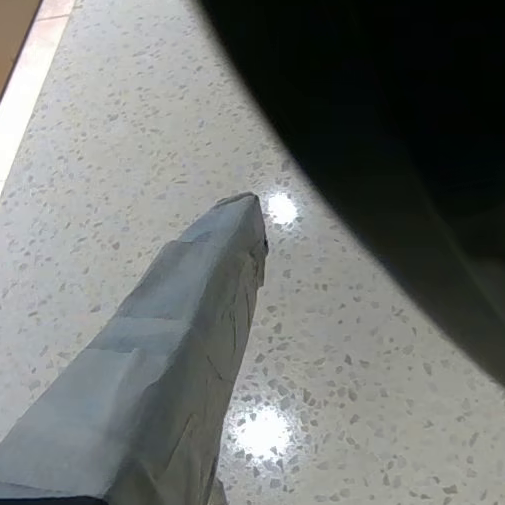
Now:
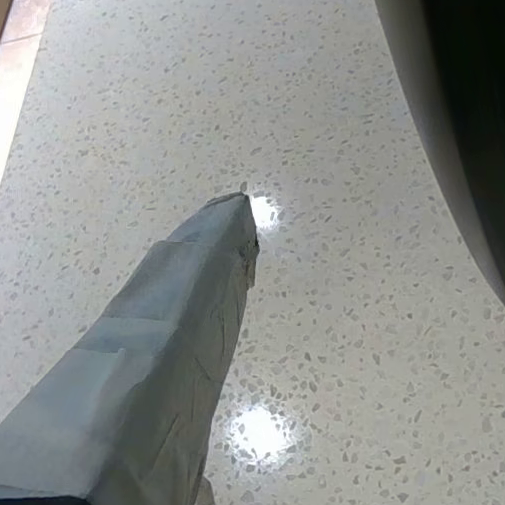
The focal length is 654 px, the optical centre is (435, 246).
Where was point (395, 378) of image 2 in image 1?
[447, 392]
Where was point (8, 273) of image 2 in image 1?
[20, 241]
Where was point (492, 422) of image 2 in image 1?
out of view
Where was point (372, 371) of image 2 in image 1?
[421, 382]
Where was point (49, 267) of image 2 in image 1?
[65, 238]
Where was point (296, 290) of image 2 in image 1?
[338, 283]
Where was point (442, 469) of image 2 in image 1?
[498, 503]
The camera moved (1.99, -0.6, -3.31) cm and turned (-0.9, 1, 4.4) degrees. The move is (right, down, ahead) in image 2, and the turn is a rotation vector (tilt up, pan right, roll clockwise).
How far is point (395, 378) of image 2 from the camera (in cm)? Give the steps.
Match in image 1: (447, 392)
Lens distortion: small
With the camera's turn undone = (447, 392) rotated by (0.9, -1, -4.4) degrees = (446, 380)
Disparity in x = 446 - 395 = 51 px
Pixels from centre = 446 - 435 = 11 px
Depth = (focal length * move right - pixels from centre * move ahead) / disparity = (654 * 1.99 - 11 * (-3.31)) / 51 = (1301.46 - (-36.41)) / 51 = 1337.87 / 51 = 26.2 cm
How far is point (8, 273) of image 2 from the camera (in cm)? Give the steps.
Match in image 1: (20, 241)
Lens distortion: small
With the camera's turn undone = (20, 241) rotated by (0.9, -1, -4.4) degrees = (4, 263)
Disparity in y = 263 - 273 = -10 px
Pixels from centre = 263 - 246 = 17 px
Depth = (focal length * move down - pixels from centre * move ahead) / disparity = (654 * (-0.6) - 17 * (-3.31)) / (-10) = (-392.4 - (-56.27)) / (-10) = -336.13 / (-10) = 33.6 cm
